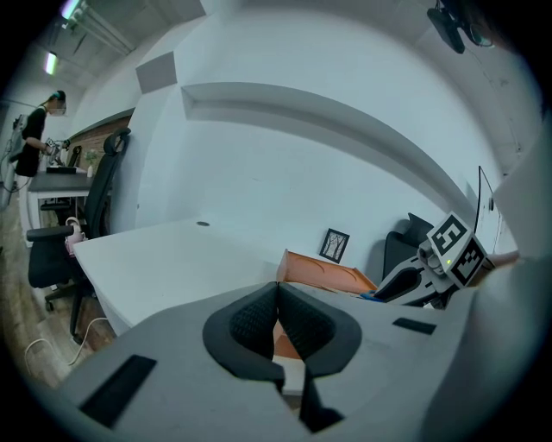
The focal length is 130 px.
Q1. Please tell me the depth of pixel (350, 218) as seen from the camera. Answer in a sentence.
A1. Pixel (350, 218) appears at a camera distance of 74.6 cm.

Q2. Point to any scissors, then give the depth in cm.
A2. I can't tell, because I don't see any scissors.

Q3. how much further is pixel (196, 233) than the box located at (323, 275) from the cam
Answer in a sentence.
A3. The camera's distance to pixel (196, 233) is greater than its distance to the box located at (323, 275) by 17.7 cm.

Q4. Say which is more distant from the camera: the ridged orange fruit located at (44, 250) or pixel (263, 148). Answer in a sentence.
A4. I don't see the ridged orange fruit anywhere in the frame.

